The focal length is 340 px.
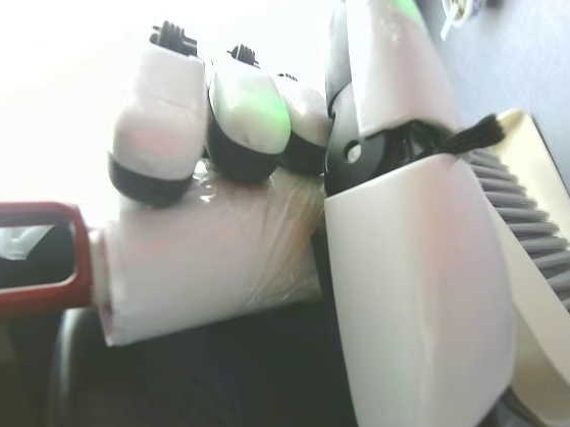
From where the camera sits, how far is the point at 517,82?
21.2 centimetres

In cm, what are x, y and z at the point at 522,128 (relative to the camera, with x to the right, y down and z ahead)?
(15.5, -5.6, 21.4)

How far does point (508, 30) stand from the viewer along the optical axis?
0.689 feet

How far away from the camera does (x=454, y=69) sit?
0.289m

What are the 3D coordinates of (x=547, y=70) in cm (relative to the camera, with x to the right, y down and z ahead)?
(14.9, -8.2, 18.6)

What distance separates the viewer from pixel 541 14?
18.0 cm

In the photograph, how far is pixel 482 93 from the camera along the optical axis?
0.837 ft

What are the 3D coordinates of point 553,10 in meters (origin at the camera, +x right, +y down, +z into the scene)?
(0.140, -0.107, 0.172)

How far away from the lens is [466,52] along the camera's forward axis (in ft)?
0.862

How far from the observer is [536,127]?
0.204m

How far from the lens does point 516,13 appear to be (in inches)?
7.83

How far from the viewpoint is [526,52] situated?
0.652ft
